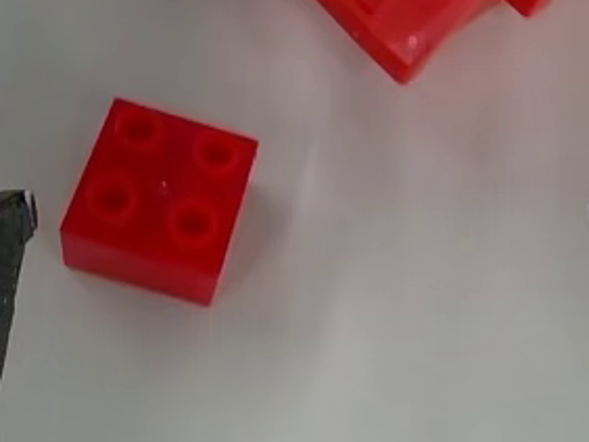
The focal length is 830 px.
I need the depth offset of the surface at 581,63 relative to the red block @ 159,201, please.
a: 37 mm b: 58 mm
b: 58 mm

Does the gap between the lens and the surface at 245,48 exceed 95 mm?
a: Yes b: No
a: Yes

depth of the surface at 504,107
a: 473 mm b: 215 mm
b: 215 mm

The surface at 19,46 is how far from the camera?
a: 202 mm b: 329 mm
a: 202 mm

